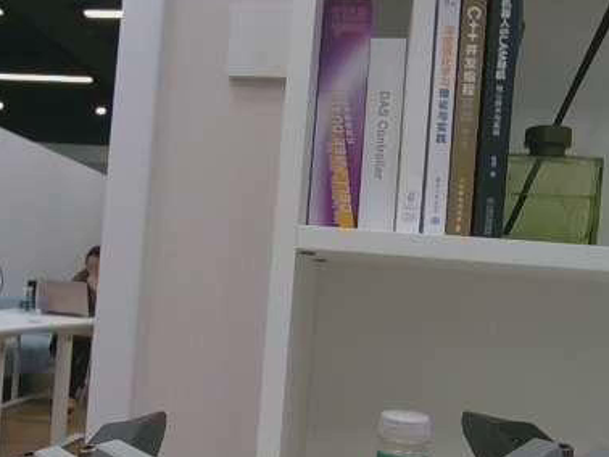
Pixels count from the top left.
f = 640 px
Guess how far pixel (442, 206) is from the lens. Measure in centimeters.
The scene depth at pixel (442, 206) is 52.7 cm.
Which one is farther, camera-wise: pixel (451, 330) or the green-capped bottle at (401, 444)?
Of pixel (451, 330) and the green-capped bottle at (401, 444), the one sitting further away is pixel (451, 330).
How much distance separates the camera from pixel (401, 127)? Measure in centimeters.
Seen from the camera, pixel (401, 127) lies at a depth of 54.0 cm.
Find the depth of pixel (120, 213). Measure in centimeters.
The depth of pixel (120, 213) is 74.3 cm.
